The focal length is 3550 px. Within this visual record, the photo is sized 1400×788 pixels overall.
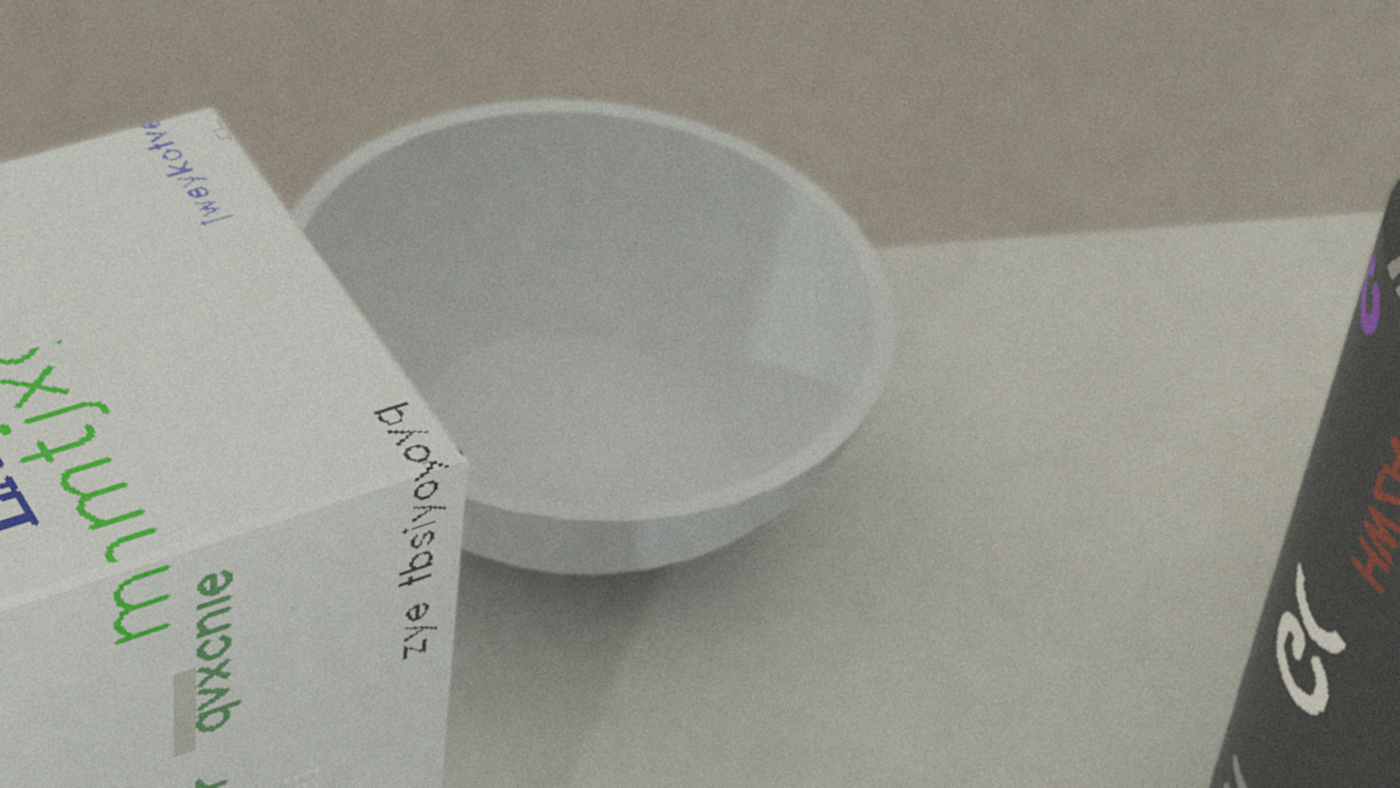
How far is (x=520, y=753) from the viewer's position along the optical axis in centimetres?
49.5

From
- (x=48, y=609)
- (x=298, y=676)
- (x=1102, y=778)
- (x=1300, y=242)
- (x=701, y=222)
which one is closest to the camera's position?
(x=48, y=609)

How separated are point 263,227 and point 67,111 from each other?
1.746 ft

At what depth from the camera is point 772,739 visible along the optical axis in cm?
50.1

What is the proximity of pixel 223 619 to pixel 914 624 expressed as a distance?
0.580 feet

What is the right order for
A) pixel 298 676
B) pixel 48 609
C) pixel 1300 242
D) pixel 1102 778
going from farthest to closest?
1. pixel 1300 242
2. pixel 1102 778
3. pixel 298 676
4. pixel 48 609

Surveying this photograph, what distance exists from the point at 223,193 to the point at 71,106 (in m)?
0.53

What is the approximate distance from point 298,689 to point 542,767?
119mm

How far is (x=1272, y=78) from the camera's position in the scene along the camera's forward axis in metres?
0.99

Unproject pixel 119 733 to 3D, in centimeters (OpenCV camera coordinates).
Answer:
(-6.0, 3.5, 36.7)

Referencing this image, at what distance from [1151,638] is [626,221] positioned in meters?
0.10

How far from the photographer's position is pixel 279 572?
0.36 metres

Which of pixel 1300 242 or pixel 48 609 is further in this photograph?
pixel 1300 242

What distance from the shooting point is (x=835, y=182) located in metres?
0.98

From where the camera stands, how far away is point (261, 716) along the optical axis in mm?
377

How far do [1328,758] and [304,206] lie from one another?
0.602 feet

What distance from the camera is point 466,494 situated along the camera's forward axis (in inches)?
19.06

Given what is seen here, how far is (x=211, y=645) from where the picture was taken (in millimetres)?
365

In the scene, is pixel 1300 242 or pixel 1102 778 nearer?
pixel 1102 778

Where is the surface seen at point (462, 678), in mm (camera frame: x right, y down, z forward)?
(-34, 40, 504)

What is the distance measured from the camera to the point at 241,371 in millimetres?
372

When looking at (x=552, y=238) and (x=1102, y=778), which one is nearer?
(x=1102, y=778)

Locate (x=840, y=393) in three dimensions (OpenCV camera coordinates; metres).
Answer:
(0.021, 0.000, 0.522)
